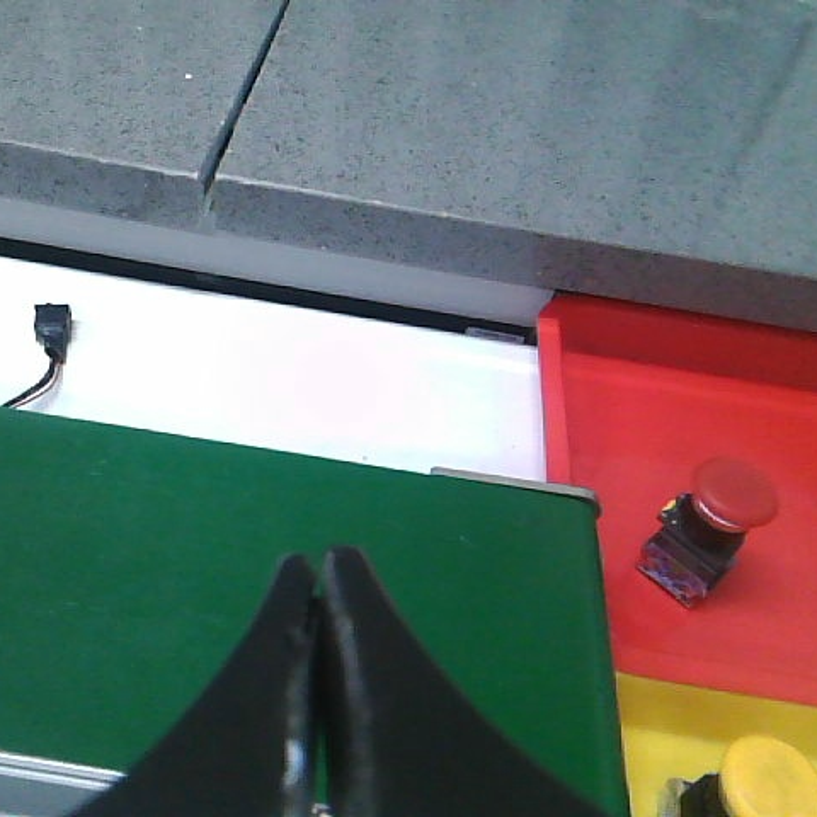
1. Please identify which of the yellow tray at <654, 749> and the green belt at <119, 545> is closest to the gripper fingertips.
My pick is the green belt.
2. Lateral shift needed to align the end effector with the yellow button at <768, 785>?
Roughly 6.1 in right for the yellow button at <768, 785>.
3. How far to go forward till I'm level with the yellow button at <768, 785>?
Roughly 5.2 in ahead of the tips.
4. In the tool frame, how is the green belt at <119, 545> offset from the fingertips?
The TCP reaches the green belt at <119, 545> after a tool-frame translation of 3.4 in left, 4.4 in down and 8.0 in forward.
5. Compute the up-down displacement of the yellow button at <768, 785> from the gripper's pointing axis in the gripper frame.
Approximately 6.5 in down.
